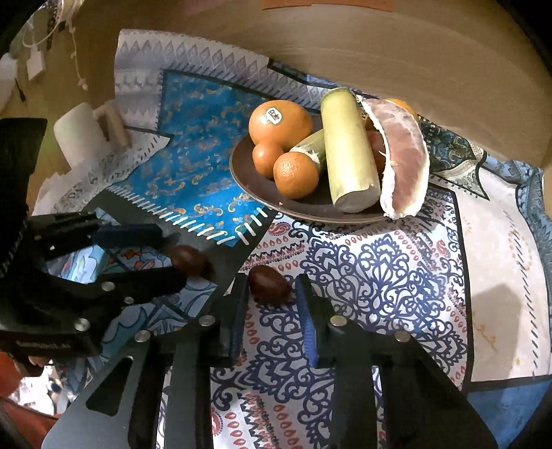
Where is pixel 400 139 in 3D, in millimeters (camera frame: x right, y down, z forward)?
(97, -67, 128)

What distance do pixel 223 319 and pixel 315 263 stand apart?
7.7cm

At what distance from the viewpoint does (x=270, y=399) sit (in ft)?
0.263

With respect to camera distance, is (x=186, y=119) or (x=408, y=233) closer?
(x=408, y=233)

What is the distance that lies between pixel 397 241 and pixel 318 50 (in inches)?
11.52

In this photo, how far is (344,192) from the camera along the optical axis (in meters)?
0.125

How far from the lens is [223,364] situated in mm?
62

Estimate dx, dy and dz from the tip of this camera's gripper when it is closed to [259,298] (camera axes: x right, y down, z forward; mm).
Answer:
(-7, 3, -12)

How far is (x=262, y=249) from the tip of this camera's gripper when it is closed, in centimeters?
3.0

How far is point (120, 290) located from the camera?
0.083 m

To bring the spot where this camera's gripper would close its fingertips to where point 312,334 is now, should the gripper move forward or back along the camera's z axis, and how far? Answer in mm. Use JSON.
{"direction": "back", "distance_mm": 57}

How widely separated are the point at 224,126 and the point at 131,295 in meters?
0.271

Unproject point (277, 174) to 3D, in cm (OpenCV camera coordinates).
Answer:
(0.5, -4.0, 15.6)

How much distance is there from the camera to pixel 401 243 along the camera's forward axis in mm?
135

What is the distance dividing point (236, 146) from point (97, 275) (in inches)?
7.26

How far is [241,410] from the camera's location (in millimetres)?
75

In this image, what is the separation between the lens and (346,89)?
0.147 m

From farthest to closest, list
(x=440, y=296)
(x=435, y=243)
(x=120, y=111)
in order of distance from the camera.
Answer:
(x=120, y=111) → (x=435, y=243) → (x=440, y=296)

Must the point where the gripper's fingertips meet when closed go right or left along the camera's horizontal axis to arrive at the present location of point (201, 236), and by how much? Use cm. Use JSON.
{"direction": "left", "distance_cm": 5.4}

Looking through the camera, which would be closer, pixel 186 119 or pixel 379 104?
pixel 379 104

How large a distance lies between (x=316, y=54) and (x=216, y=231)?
0.299 m

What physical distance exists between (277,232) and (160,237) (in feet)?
0.308

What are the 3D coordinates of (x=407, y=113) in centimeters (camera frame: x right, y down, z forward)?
(11.5, -9.7, 13.2)

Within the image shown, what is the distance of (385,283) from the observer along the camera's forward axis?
11.7cm

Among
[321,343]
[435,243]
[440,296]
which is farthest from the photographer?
[435,243]

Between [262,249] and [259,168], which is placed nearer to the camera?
[262,249]

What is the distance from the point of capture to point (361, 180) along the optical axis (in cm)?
12.1
